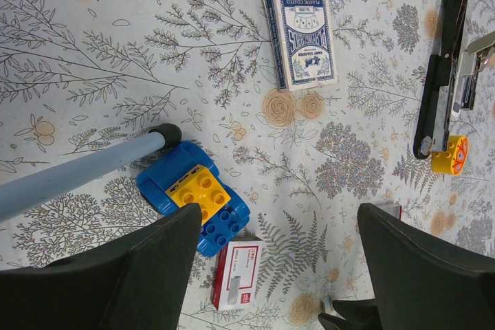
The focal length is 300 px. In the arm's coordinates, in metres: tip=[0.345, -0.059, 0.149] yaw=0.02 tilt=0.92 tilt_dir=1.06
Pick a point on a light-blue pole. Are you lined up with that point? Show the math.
Light-blue pole: at (19, 195)
Going straight down, the gripper lands at: (220, 182)
Offset right in the image ≈ -0.103 m
Offset up in the image ≈ 0.012 m (measured in the arm's xy plane; from this camera angle, the point appears below the landing spot)
Image right, in the arm's axes = (cos(yaw), sin(yaw)) = (cos(0.02), sin(0.02)) = (1.000, 0.020)
Image up, in the arm's axes = (-sin(yaw), cos(yaw)) = (-0.020, 1.000)
Move = offset right × image right + offset up × image up = -0.103 × (1.000, 0.020) + 0.012 × (-0.020, 1.000) = (-0.103, 0.010) m
Goal = tip + move = (0.345, -0.059) + (-0.103, 0.010) = (0.242, -0.049) m
Distance to move = √((-0.103)² + 0.010²) = 0.103 m
Lined up (within 0.02 m)? 0.103 ≥ 0.02, so no
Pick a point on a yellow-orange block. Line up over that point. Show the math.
Yellow-orange block: at (197, 188)
Going straight down, the gripper lands at: (220, 182)
Offset right in the image ≈ -0.017 m
Offset up in the image ≈ -0.003 m
Image right, in the arm's axes = (cos(yaw), sin(yaw)) = (cos(0.02), sin(0.02)) = (1.000, 0.020)
Image up, in the arm's axes = (-sin(yaw), cos(yaw)) = (-0.020, 1.000)
Move = offset right × image right + offset up × image up = -0.017 × (1.000, 0.020) + (-0.003) × (-0.020, 1.000) = (-0.017, -0.003) m
Goal = tip + move = (0.345, -0.059) + (-0.017, -0.003) = (0.328, -0.062) m
Distance to move = √((-0.017)² + (-0.003)²) = 0.017 m
Lined up already (within 0.02 m)? 0.017 < 0.02, so yes
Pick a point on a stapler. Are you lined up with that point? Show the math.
Stapler: at (456, 65)
Going straight down, the gripper lands at: (220, 182)
Offset right in the image ≈ 0.367 m
Offset up in the image ≈ 0.134 m
Image right, in the arm's axes = (cos(yaw), sin(yaw)) = (cos(0.02), sin(0.02)) = (1.000, 0.020)
Image up, in the arm's axes = (-sin(yaw), cos(yaw)) = (-0.020, 1.000)
Move = offset right × image right + offset up × image up = 0.367 × (1.000, 0.020) + 0.134 × (-0.020, 1.000) = (0.364, 0.141) m
Goal = tip + move = (0.345, -0.059) + (0.364, 0.141) = (0.709, 0.082) m
Distance to move = √(0.364² + 0.141²) = 0.390 m
Lined up (within 0.02 m)? 0.390 ≥ 0.02, so no
